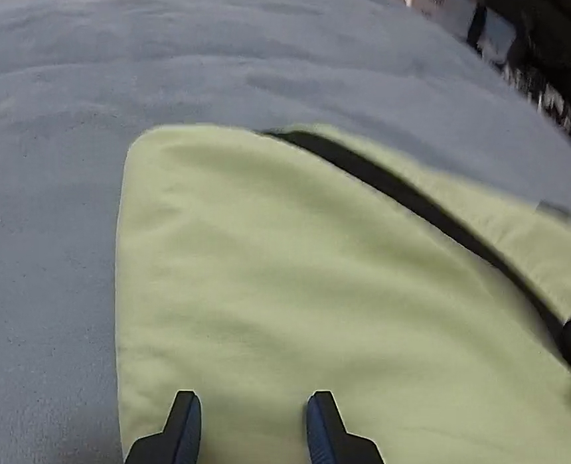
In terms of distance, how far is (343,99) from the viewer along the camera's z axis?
0.329m

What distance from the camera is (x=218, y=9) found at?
43.3cm

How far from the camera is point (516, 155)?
34.8cm

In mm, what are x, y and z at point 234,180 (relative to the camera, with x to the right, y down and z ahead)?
(-19, -20, 158)

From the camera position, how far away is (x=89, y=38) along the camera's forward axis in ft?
1.104

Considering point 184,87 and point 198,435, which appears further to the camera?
point 184,87

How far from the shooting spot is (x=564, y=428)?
0.141m

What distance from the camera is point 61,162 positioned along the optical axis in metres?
0.215

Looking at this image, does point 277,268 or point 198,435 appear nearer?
point 198,435

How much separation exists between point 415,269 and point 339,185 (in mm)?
45

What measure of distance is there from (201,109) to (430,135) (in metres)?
0.184

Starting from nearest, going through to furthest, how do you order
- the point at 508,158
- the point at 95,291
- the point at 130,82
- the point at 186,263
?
the point at 186,263 < the point at 95,291 < the point at 130,82 < the point at 508,158

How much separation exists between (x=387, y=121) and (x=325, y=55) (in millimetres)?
119

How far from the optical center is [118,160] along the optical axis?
0.735 feet

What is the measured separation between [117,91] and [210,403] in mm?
252

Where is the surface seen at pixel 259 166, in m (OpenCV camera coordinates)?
(-0.010, -0.027, 0.164)

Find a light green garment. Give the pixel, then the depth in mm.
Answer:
(315, 285), 141 mm

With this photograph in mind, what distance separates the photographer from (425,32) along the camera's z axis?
21.94 inches
